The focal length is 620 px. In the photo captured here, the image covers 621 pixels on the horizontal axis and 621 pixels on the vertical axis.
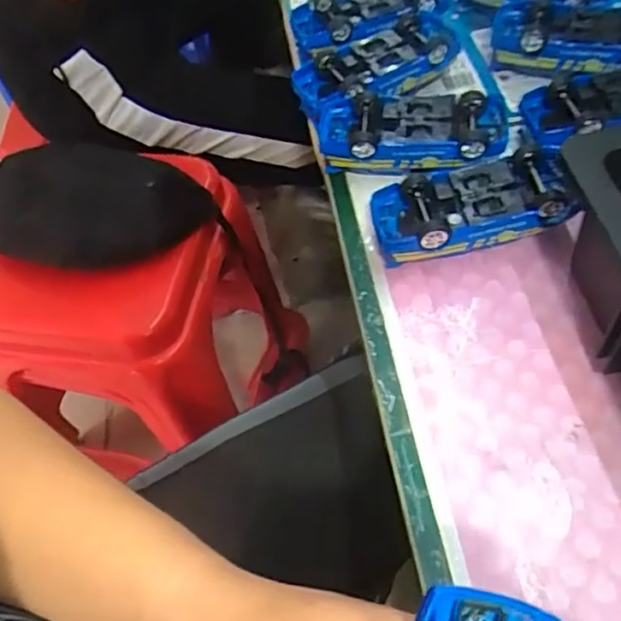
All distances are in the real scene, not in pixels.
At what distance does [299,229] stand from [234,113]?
277 mm

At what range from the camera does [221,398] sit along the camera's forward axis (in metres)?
0.79

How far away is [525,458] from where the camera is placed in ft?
1.13

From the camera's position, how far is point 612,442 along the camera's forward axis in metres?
0.35

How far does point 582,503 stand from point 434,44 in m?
0.37

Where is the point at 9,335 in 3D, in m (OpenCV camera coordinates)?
(-0.336, 0.028, 0.697)

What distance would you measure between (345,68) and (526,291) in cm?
24.2

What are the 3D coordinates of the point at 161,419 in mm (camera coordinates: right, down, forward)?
(-179, 131, 747)

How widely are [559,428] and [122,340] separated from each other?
47.9 cm

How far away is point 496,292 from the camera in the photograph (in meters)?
0.41

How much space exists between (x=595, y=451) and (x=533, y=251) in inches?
5.64

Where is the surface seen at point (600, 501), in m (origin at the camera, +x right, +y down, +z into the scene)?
(0.153, 0.101, 0.328)

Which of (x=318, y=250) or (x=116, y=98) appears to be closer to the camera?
(x=116, y=98)

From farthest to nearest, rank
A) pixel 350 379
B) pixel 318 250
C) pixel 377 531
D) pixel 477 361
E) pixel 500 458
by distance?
pixel 318 250 > pixel 350 379 > pixel 377 531 > pixel 477 361 > pixel 500 458

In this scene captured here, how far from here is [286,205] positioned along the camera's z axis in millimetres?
1366

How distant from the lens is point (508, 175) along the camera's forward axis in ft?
1.40

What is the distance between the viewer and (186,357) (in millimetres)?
732

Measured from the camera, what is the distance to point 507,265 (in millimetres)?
421

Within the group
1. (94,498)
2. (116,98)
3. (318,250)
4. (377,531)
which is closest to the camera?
(94,498)

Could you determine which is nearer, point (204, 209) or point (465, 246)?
point (465, 246)

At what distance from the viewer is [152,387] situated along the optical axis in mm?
712

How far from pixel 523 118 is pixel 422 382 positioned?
247 millimetres

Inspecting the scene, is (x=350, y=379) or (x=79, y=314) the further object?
(x=79, y=314)
